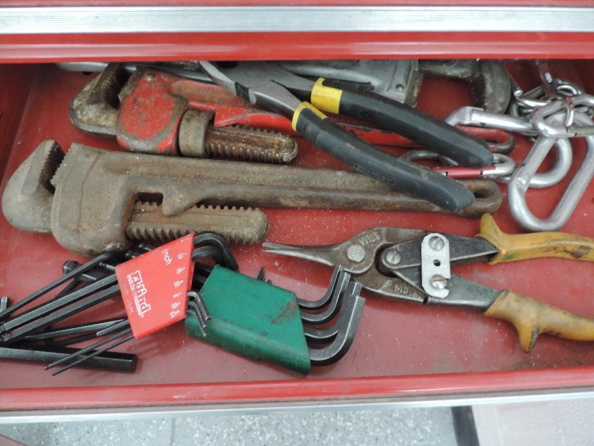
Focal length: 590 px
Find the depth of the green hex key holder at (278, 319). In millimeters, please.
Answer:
398 mm
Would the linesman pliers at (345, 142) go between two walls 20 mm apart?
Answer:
no
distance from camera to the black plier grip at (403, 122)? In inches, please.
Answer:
17.0 in
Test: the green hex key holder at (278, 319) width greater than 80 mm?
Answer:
no
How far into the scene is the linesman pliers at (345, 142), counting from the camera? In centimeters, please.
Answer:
42.3 cm
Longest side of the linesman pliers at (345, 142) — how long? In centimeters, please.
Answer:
22.2 cm
